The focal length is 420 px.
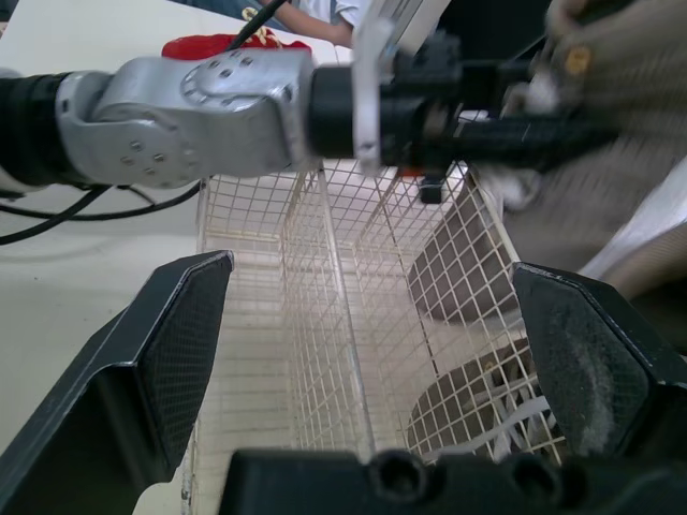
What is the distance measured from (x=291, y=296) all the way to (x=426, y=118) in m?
0.183

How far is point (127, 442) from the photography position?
61 mm

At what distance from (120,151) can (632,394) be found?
0.205 metres

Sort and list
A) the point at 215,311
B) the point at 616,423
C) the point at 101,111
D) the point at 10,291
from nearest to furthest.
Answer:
1. the point at 616,423
2. the point at 215,311
3. the point at 101,111
4. the point at 10,291

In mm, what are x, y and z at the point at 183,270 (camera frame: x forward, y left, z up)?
(79, 31, -2)

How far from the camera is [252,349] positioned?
11.57 inches

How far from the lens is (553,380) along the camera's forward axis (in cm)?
8.3

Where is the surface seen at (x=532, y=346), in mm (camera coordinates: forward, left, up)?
(92, -42, -20)

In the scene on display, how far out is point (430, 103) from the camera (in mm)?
180

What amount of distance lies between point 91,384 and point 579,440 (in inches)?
3.12

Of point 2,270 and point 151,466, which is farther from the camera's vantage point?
point 2,270

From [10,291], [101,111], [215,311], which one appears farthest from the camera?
[10,291]

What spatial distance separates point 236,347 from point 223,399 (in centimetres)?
3.8

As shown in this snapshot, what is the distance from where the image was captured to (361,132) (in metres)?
0.184

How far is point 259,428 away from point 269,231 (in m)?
0.164

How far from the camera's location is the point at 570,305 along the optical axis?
7.8 cm

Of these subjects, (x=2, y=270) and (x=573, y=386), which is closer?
(x=573, y=386)

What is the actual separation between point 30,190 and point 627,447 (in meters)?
0.257

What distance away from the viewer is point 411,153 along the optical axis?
0.627ft

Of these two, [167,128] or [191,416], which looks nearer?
[191,416]

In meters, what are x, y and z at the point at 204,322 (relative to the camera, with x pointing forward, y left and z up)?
(0.082, 0.028, -0.013)

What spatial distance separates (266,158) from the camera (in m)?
0.196

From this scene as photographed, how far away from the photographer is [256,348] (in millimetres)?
295
